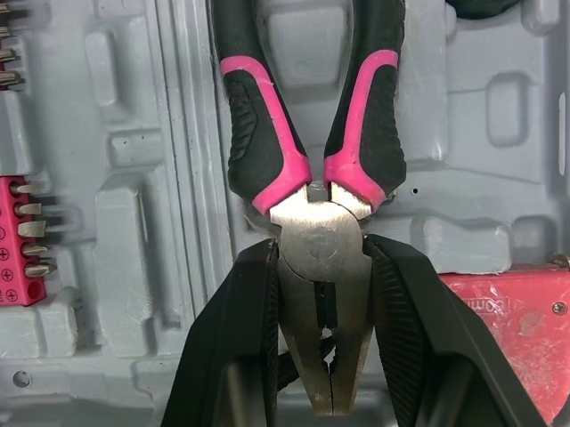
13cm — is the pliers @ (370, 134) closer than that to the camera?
yes
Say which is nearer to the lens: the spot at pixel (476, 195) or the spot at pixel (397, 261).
the spot at pixel (397, 261)
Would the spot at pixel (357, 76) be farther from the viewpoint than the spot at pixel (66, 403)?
no
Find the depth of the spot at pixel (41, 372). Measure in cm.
13.9cm
